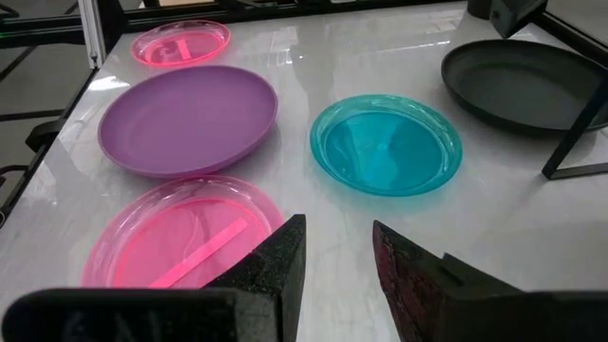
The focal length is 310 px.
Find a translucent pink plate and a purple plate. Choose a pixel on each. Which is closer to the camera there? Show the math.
Translucent pink plate: pixel (182, 43), depth ≈ 51.1 cm
Purple plate: pixel (191, 119), depth ≈ 37.1 cm
Depths: 37.1 < 51.1
Closer: purple plate
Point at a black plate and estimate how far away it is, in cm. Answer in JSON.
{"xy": [522, 84], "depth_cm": 39.2}
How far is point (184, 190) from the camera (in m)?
0.291
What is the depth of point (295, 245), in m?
0.081
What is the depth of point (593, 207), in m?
0.271
